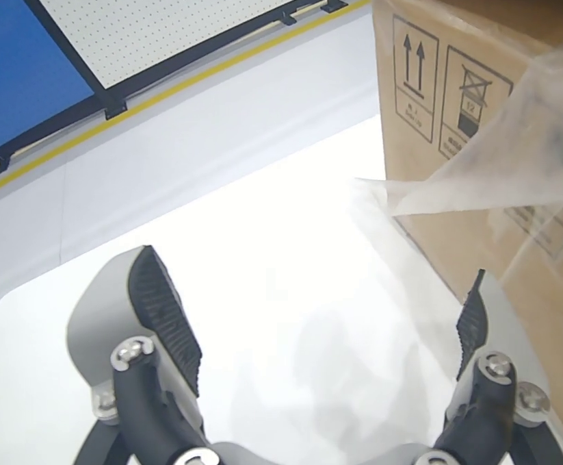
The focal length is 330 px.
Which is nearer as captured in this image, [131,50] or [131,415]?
[131,415]

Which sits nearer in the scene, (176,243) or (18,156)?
(176,243)

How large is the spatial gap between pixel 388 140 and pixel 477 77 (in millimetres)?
92

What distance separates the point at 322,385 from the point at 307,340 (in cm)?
3.2

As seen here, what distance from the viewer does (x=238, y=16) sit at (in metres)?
1.967

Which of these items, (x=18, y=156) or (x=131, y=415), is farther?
(x=18, y=156)

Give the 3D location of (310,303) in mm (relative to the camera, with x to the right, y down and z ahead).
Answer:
(22, 52, 238)

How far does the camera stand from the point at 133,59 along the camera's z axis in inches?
75.79

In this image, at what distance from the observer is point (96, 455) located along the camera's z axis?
0.240 feet

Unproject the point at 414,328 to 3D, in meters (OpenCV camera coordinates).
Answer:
(0.087, 0.063, 0.203)

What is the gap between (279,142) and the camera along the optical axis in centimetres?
136.5

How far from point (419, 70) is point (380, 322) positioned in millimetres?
151

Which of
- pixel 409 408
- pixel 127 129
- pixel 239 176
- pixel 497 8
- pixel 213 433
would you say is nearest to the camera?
pixel 497 8

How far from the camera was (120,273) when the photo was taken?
93 millimetres

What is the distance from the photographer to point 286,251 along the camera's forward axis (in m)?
0.274

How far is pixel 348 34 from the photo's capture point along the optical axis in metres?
1.782

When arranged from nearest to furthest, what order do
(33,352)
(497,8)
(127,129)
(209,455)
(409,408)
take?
(209,455) → (497,8) → (409,408) → (33,352) → (127,129)

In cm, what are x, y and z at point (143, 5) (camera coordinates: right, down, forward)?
(-71.1, -116.7, 178.5)

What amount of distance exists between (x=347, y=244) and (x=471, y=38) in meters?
0.175

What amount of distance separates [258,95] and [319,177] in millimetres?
1483

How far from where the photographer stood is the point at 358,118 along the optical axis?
51.31 inches

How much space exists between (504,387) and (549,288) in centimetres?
6.5

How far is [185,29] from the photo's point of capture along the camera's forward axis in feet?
6.312
